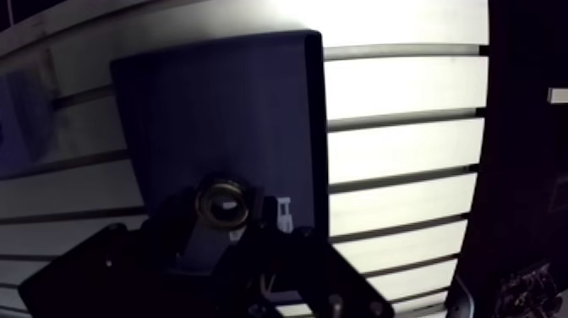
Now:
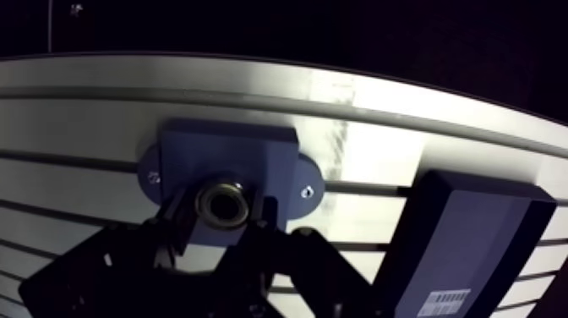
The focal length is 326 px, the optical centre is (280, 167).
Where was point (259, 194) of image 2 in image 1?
moved
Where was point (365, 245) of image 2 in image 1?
[120, 157]
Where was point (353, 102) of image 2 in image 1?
[47, 31]
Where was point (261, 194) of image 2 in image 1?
moved
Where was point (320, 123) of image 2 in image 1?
[31, 57]
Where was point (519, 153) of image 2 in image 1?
[246, 1]
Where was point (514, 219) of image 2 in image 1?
[291, 86]
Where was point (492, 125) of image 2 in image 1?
out of view
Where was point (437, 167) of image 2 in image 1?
[136, 54]
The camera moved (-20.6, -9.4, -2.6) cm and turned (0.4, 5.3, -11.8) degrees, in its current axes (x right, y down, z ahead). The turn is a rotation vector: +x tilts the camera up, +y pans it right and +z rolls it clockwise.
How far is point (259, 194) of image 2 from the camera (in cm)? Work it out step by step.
In image 1: it moved, so can't triangulate
Depth: about 17.6 cm
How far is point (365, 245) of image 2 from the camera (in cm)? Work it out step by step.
In image 1: (120, 157)
Lens distortion: too large to triangulate
Depth: about 24.2 cm
